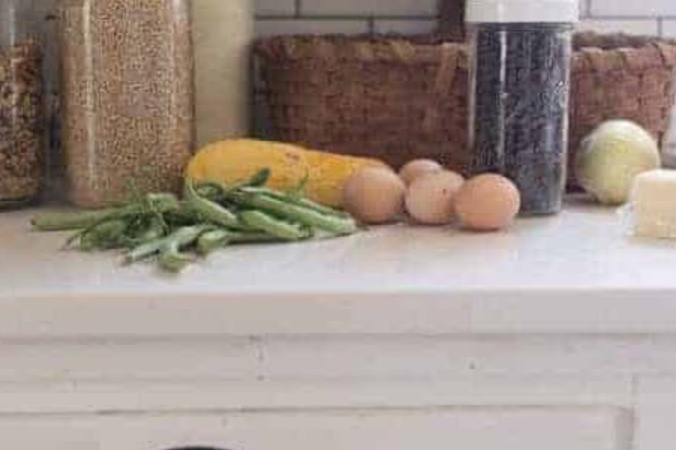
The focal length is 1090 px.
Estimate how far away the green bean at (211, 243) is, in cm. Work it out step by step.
Edge pixels: (196, 249), (230, 231)
True span ≈ 3.0 cm
Span in the image = √((230 − 196)² + (249 − 231)²) = 38 px
Distance = focal length × true span ÷ span in the image = 1090 × 3.0 ÷ 38 = 86.1 cm
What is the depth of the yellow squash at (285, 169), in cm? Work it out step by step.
Edge pixels: (184, 177), (385, 165)
True span ≈ 18.5 cm
Span in the image = √((385 − 184)² + (177 − 165)²) = 201 px
Distance = focal length × true span ÷ span in the image = 1090 × 18.5 ÷ 201 = 100.3 cm
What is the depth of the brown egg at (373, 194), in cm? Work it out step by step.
Edge pixels: (342, 194), (404, 194)
True span ≈ 5.5 cm
Span in the image = 404 − 342 = 62 px
Distance = focal length × true span ÷ span in the image = 1090 × 5.5 ÷ 62 = 96.7 cm
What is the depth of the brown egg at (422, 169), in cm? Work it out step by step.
Edge pixels: (401, 179), (437, 162)
True span ≈ 3.7 cm
Span in the image = √((437 − 401)² + (179 − 162)²) = 40 px
Distance = focal length × true span ÷ span in the image = 1090 × 3.7 ÷ 40 = 100.8 cm
